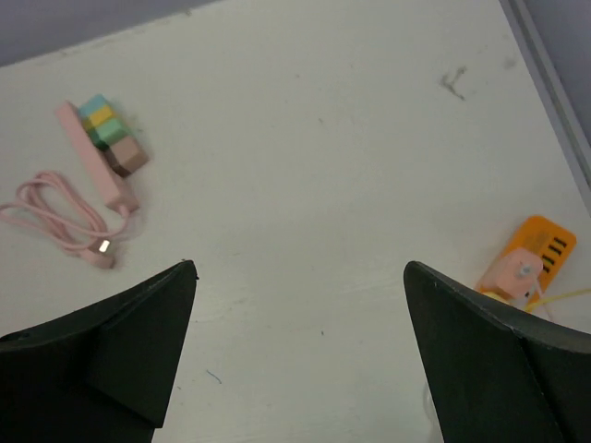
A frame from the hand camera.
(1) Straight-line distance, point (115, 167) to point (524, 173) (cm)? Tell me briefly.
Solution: Roughly 51.9 cm.
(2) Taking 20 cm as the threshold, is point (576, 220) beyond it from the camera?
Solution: Yes.
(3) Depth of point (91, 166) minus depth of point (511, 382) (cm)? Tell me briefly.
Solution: By about 40.5 cm.
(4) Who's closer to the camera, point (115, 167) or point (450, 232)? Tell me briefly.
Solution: The nearer one is point (450, 232).
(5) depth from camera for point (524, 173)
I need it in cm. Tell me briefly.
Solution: 41.4 cm from the camera.
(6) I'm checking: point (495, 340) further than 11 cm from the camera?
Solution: No.
